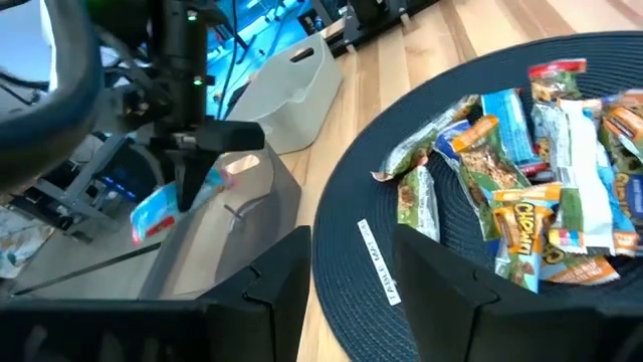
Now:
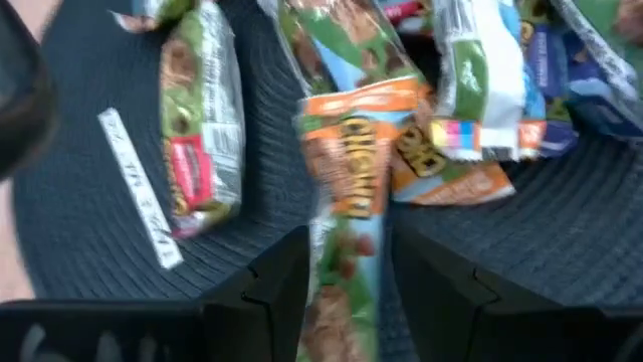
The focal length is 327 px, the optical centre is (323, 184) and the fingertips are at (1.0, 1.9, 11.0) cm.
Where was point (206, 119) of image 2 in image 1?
[419, 225]
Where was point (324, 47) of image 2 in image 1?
[485, 190]
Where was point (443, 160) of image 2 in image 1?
[562, 253]
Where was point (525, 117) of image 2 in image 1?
[616, 229]
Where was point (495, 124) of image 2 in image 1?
[594, 232]
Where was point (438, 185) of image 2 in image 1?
[563, 270]
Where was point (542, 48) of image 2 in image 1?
[636, 189]
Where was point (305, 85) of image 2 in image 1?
[476, 209]
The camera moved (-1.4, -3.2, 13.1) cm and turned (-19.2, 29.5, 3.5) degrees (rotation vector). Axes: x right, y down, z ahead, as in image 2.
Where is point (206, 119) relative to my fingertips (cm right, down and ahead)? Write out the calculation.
Same point in image 1: (419, 225)
Lens distortion: small
Without the rotation = (419, 225) rotated by (19.2, -29.5, -3.5) degrees = (244, 111)
Parallax in x = 244 - 206 = 38 px
Pixels from centre = 244 - 323 = -79 px
Depth = (focal length · move right - pixels from centre · move ahead) / parallax = (327 · (-1.4) - (-79) · 13.1) / 38 = (-457.8 - (-1034.9)) / 38 = 577.1 / 38 = 15.2 cm
Right of the camera = (x - centre x) · depth / focal length = (206 - 323) · 15.2 / 327 = -5.4 cm
Down from the camera = (y - centre y) · depth / focal length = (119 - 184) · 15.2 / 327 = -3.0 cm
From the fingertips = (right, down, depth) - fingertips = (-5.4, -3.0, 15.2) - (1.0, 1.9, 11.0) = (-6.4, -4.9, 4.2) cm
Between the fingers? no
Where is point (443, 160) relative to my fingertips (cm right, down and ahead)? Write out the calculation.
Same point in image 1: (562, 253)
Lens distortion: small
Without the rotation = (562, 253) rotated by (19.2, -29.5, -3.5) degrees = (359, 130)
Parallax in x = 359 - 443 = -84 px
Pixels from centre = 359 - 323 = 36 px
Depth = (focal length · move right - pixels from centre · move ahead) / parallax = (327 · (-1.4) - 36 · 13.1) / (-84) = (-457.8 - 471.6) / (-84) = -929.4 / (-84) = 11.1 cm
Right of the camera = (x - centre x) · depth / focal length = (443 - 323) · 11.1 / 327 = 4.1 cm
Down from the camera = (y - centre y) · depth / focal length = (160 - 184) · 11.1 / 327 = -0.8 cm
From the fingertips = (right, down, depth) - fingertips = (4.1, -0.8, 11.1) - (1.0, 1.9, 11.0) = (3.1, -2.7, 0.1) cm
Between the fingers? no
